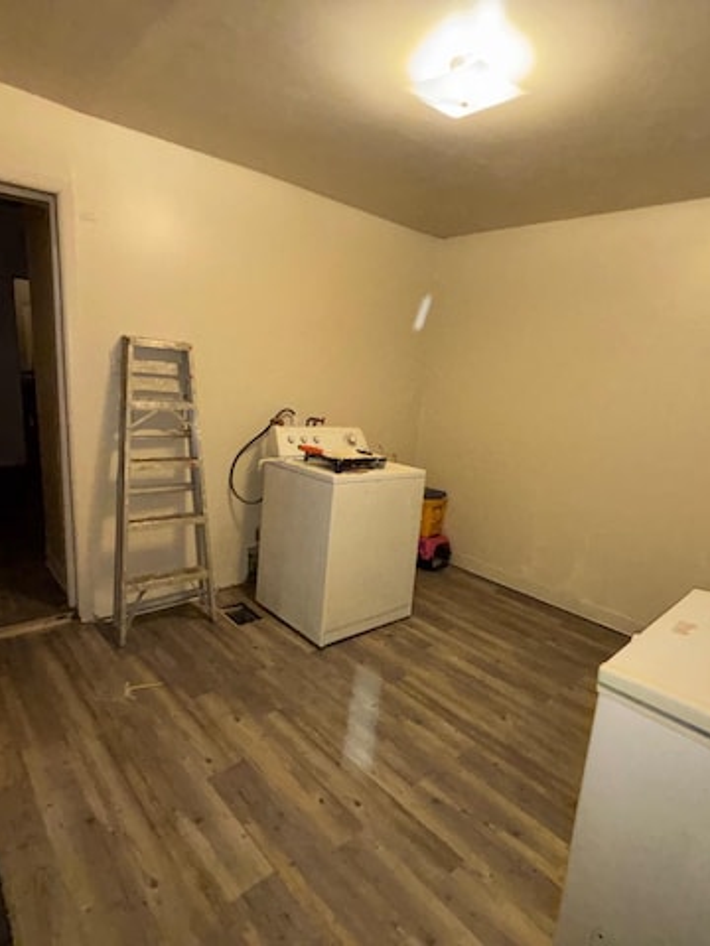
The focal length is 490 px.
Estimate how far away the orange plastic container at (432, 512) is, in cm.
361.4
